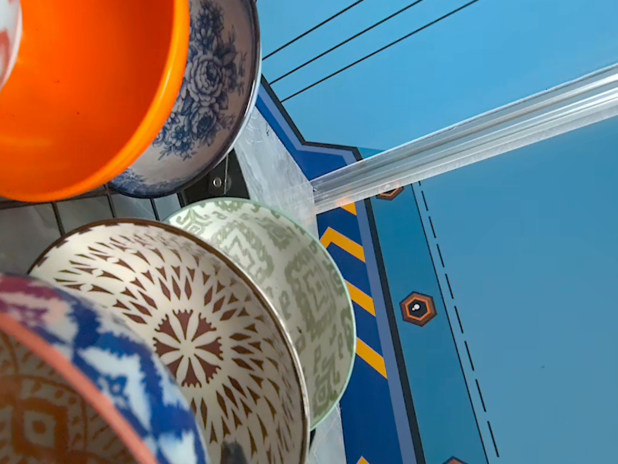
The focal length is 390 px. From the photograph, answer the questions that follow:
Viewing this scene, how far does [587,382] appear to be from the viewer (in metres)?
0.515

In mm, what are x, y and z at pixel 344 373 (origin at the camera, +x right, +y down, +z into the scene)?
(14, 59, 185)

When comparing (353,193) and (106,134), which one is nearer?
(106,134)

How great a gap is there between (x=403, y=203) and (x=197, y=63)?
20.01 inches

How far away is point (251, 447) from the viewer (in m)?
0.142

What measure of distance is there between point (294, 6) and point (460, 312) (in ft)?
1.371

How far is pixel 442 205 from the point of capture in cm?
66.0

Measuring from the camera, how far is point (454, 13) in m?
0.514

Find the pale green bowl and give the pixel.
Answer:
[309,289]

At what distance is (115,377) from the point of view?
2.31 inches

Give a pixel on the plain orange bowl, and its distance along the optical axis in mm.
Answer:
[85,52], 136 mm

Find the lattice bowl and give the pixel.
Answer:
(187, 343)

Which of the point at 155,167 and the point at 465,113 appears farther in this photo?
the point at 465,113

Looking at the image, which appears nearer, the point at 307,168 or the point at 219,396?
the point at 219,396

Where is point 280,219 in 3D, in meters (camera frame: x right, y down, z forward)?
(-0.015, -0.005, 0.185)

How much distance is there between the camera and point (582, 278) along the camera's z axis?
22.03 inches

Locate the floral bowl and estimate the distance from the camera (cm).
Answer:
[207, 64], 21.9 cm

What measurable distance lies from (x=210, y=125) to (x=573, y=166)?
21.86 inches

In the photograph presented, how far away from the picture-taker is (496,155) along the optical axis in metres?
0.663

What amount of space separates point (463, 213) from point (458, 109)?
140 millimetres

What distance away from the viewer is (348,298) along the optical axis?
18.2cm
